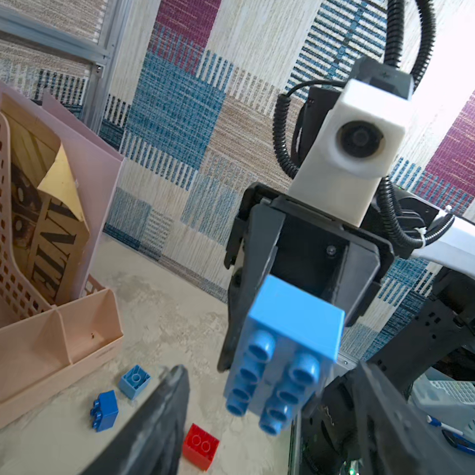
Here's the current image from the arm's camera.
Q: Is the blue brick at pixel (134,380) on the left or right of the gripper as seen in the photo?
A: Left
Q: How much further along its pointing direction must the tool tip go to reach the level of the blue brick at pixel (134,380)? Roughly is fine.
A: 219 millimetres
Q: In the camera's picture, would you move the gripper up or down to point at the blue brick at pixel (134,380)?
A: Down
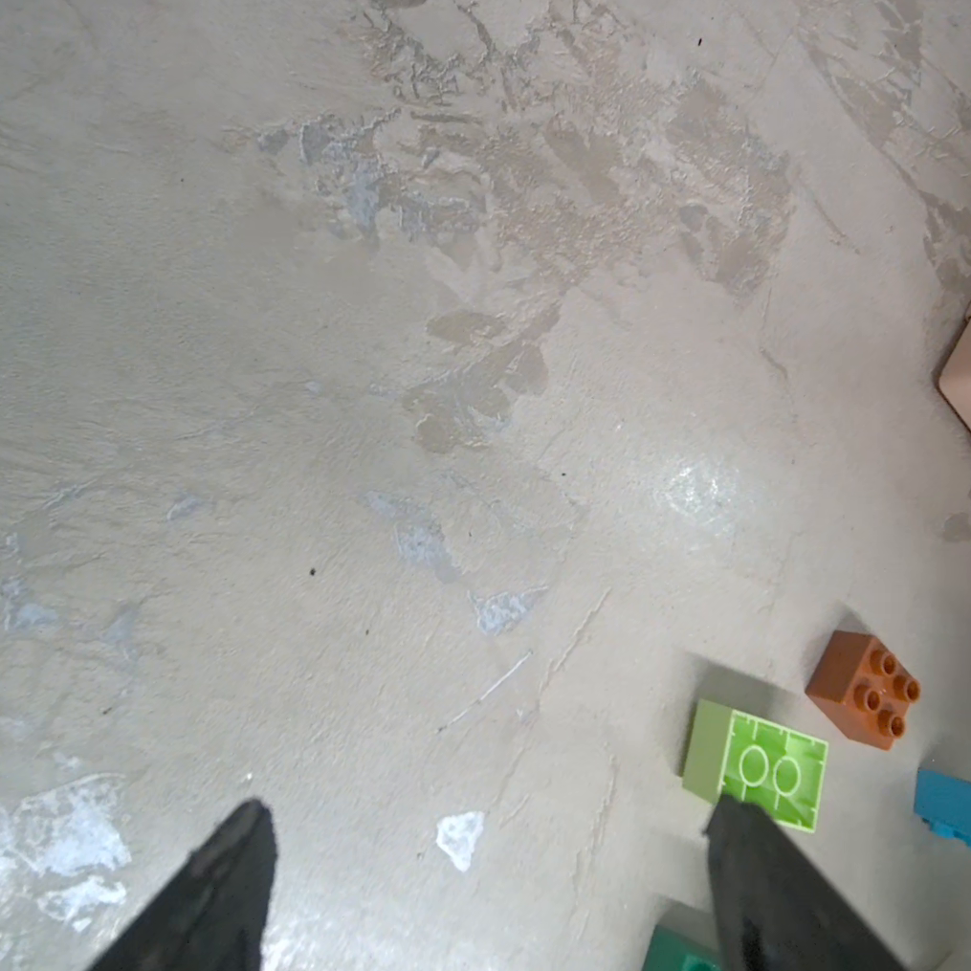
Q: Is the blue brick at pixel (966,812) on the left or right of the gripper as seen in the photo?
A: Right
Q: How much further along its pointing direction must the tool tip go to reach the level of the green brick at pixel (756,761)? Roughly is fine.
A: 100 millimetres
